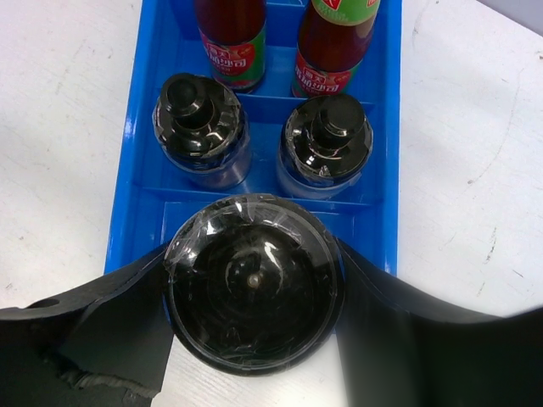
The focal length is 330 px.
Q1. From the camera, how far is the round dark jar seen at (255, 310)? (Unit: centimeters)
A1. approx. 11.6 centimetres

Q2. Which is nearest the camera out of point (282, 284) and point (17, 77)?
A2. point (282, 284)

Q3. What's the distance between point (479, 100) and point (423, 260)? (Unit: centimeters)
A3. approx. 17.5 centimetres

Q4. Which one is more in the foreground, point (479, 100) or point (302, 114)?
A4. point (302, 114)

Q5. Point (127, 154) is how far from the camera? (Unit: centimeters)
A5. approx. 23.5 centimetres

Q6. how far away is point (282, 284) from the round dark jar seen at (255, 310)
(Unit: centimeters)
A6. approx. 1.3 centimetres

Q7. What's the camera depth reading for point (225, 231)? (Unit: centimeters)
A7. approx. 12.2 centimetres

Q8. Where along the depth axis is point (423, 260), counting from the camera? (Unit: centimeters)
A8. approx. 31.3 centimetres

